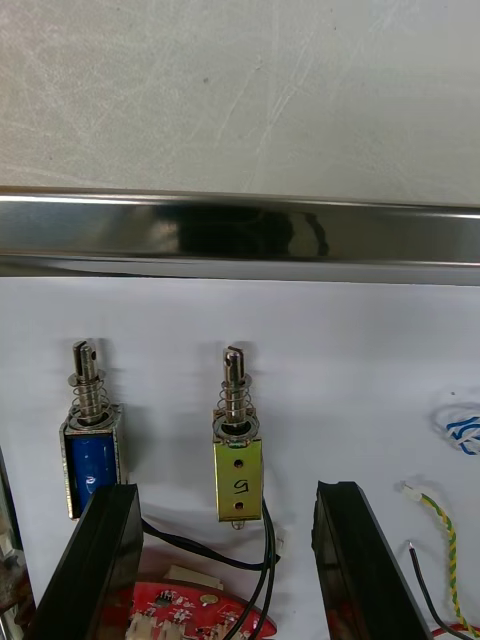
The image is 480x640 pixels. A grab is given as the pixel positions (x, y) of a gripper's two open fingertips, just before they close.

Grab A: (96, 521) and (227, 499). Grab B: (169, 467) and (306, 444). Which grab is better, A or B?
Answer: B

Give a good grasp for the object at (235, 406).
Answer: [[174, 432], [295, 424]]

